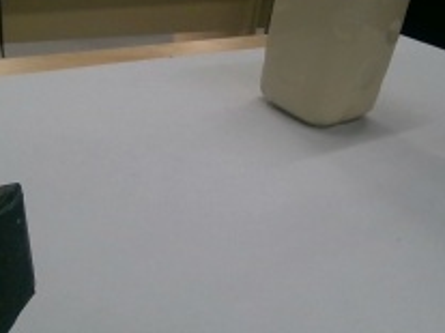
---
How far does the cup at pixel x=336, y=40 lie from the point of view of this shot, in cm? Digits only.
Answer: 34.1
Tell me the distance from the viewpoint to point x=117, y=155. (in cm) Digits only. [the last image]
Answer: 30.6
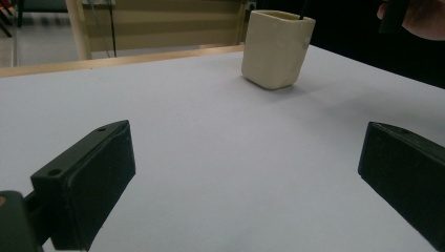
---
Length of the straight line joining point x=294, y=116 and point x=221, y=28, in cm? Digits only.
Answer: 173.1
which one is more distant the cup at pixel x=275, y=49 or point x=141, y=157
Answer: cup at pixel x=275, y=49
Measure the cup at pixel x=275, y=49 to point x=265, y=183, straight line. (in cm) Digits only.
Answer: 20.9
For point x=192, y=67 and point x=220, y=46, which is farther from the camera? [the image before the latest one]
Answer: point x=220, y=46
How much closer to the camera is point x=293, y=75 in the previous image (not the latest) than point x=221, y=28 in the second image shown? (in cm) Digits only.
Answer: 148.4
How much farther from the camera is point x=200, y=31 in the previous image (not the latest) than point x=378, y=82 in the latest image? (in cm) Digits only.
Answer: 145.2
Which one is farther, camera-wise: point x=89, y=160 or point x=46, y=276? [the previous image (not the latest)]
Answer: point x=89, y=160
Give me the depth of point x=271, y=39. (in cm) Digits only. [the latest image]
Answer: 33.1
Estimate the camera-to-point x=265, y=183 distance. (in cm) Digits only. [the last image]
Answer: 21.0
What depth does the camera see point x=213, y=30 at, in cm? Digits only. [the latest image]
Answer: 181.6
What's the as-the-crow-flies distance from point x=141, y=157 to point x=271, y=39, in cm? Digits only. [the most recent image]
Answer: 24.4
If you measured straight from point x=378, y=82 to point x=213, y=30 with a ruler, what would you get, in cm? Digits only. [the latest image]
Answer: 155.8
